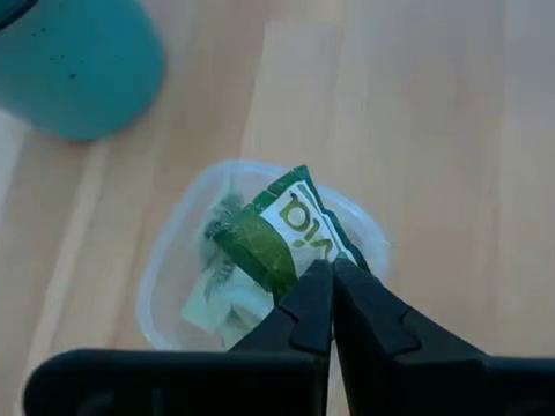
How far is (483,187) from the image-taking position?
19.2cm

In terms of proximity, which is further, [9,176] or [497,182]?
[9,176]

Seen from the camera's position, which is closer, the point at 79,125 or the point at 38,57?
the point at 38,57

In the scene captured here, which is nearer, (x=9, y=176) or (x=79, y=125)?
(x=79, y=125)

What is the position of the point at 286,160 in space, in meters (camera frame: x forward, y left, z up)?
(0.210, -0.005, 0.027)

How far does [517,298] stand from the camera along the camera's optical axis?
17.6 centimetres

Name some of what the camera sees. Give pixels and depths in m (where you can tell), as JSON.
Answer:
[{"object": "clear tub", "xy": [171, 288]}, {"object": "Truvia packet", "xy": [283, 235], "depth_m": 0.127}, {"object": "teal mug", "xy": [61, 58], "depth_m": 0.167}]

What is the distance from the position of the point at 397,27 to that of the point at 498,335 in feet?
0.589

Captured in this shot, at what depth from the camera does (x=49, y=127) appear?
208mm

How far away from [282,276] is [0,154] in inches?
8.52

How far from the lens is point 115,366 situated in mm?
35

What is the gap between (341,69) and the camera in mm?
221

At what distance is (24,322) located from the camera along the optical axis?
0.205m

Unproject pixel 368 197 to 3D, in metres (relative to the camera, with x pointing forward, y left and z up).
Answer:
(0.199, -0.048, 0.006)

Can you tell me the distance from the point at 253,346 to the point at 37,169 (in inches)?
8.96

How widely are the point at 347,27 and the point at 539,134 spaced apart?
0.125 m

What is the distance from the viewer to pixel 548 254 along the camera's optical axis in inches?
7.04

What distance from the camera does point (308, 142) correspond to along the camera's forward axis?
0.212m
